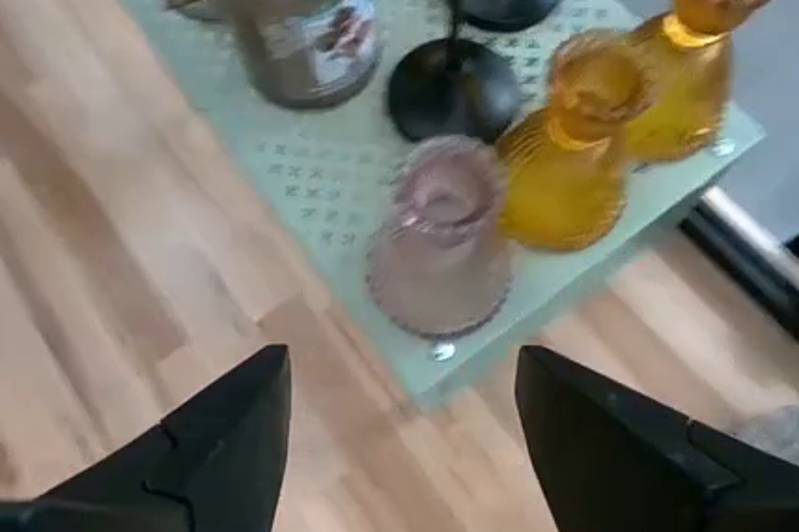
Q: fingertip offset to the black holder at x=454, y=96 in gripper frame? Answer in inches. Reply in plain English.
Looks like 1.5 inches to the right, 1.1 inches up and 8.4 inches forward.

